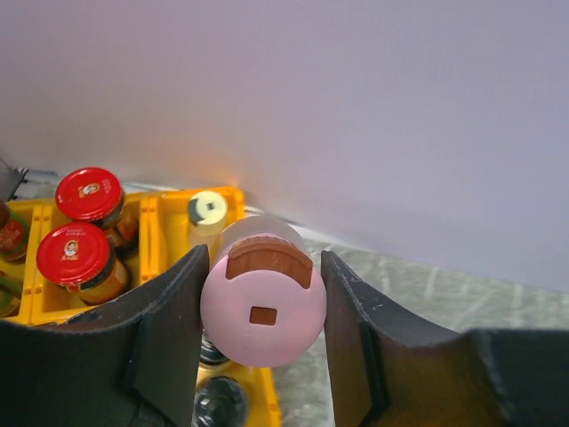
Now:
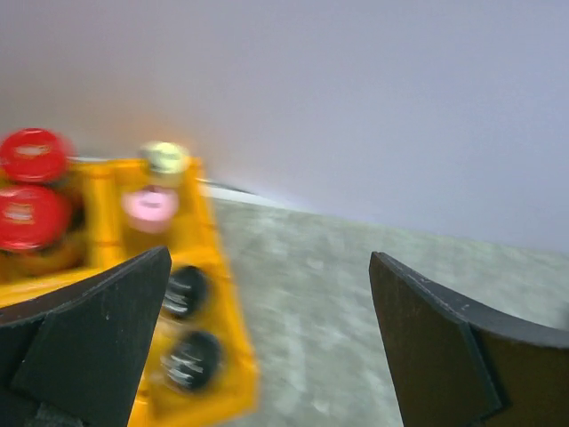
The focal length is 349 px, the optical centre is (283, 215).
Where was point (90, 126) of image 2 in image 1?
[143, 160]
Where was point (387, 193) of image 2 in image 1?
[441, 234]
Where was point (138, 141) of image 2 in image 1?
[186, 174]
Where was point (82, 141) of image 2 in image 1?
[138, 172]
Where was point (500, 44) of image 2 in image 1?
out of view
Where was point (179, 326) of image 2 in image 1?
[205, 366]
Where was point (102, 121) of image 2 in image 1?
[154, 156]
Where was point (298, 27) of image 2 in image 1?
[335, 74]
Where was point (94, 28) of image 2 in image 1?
[142, 79]
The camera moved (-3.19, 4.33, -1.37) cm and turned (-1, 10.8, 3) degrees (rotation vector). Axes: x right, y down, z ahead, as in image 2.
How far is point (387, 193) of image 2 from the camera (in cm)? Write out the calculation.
Match in image 1: (441, 234)
Lens distortion: small
With the camera's turn undone = (441, 234) rotated by (1, -10.8, -3) degrees = (368, 221)
Disparity in y = 221 - 193 = 28 px
Pixels from centre = 221 - 215 = 6 px
Depth = (focal length * move down - pixels from centre * move ahead) / disparity = (349 * 4.33 - 6 * (-1.37)) / 28 = (1511.17 - (-8.22)) / 28 = 1519.39 / 28 = 54.3 cm
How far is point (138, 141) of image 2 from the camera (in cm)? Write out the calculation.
Match in image 1: (186, 174)
Lens distortion: small
With the camera's turn undone = (186, 174) rotated by (1, -10.8, -3) degrees = (108, 172)
Disparity in y = 172 - 141 = 31 px
Pixels from centre = 172 - 215 = -43 px
Depth = (focal length * move down - pixels from centre * move ahead) / disparity = (349 * 4.33 - (-43) * (-1.37)) / 31 = (1511.17 - 58.91) / 31 = 1452.26 / 31 = 46.8 cm
